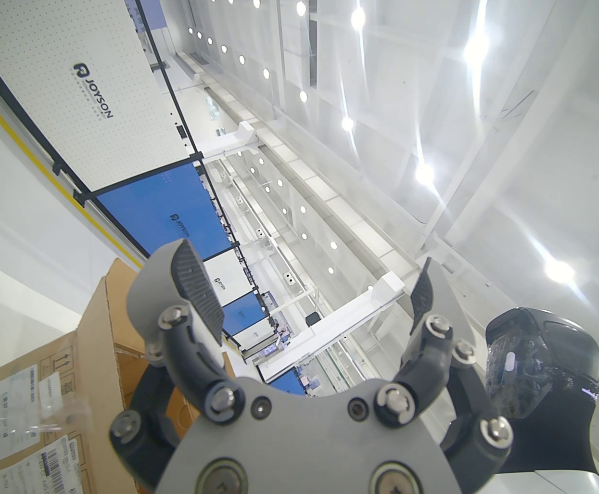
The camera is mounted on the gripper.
depth at the spot at pixel (201, 194) ... 2.53 m
camera range to the spot at pixel (95, 441) ... 0.23 m
farther item, the spot at pixel (270, 133) vs the spot at pixel (162, 182) ... the spot at pixel (270, 133)
the spot at pixel (73, 383) distance to camera ... 0.27 m
depth of the spot at pixel (102, 188) ... 2.02 m
the spot at pixel (84, 220) z-depth ... 1.95 m
distance between the spot at pixel (102, 188) and the spot at pixel (95, 441) ... 2.48 m
3D distance between the spot at pixel (201, 194) and the spot at pixel (162, 182) ... 0.40 m
